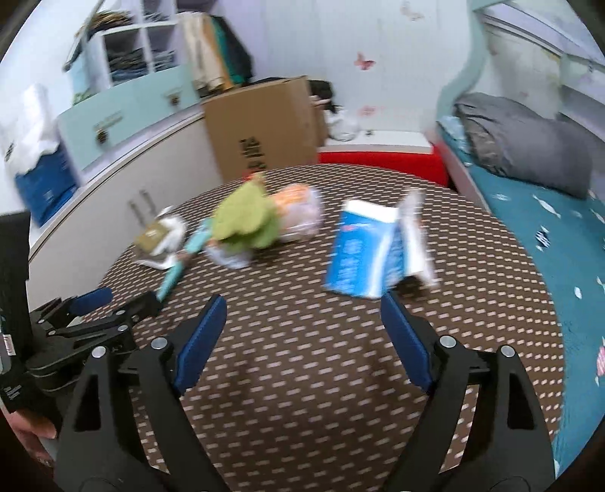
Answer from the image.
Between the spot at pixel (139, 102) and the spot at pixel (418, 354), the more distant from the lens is the spot at pixel (139, 102).
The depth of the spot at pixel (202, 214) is 33 centimetres.
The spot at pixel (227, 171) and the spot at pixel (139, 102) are 58 centimetres apart.
